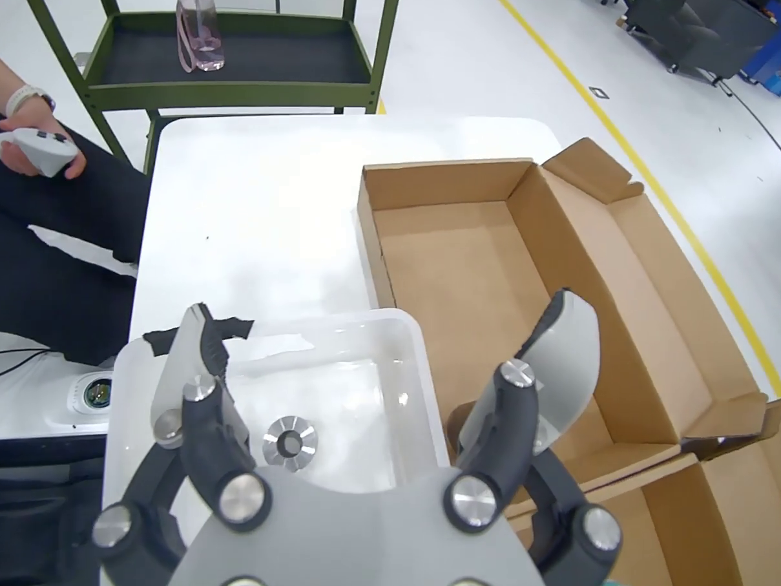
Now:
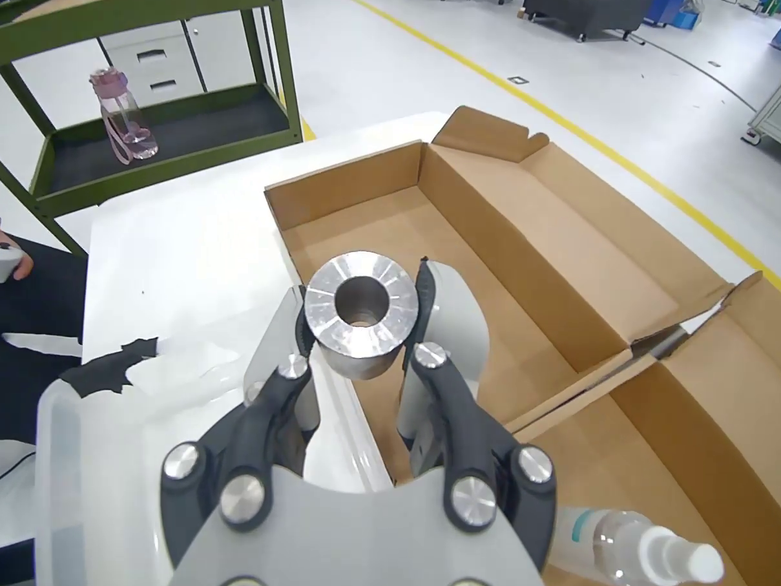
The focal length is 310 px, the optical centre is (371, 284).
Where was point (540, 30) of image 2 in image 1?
[635, 45]
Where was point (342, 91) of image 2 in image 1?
[417, 48]
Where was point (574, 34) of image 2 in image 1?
[667, 62]
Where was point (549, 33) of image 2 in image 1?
[642, 52]
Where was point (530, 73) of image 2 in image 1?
[612, 89]
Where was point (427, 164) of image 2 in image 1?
[527, 184]
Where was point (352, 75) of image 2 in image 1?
[431, 34]
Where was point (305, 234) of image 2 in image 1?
[385, 222]
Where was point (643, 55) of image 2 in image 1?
[727, 107]
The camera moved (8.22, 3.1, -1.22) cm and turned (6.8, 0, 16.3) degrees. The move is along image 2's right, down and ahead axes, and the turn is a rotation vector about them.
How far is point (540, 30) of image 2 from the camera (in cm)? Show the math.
In image 1: (635, 45)
Lens distortion: too large to triangulate
Estimated depth ≈ 255.0 cm
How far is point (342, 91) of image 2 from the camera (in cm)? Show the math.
In image 1: (417, 48)
Lens distortion: too large to triangulate
Estimated depth ≈ 184.4 cm
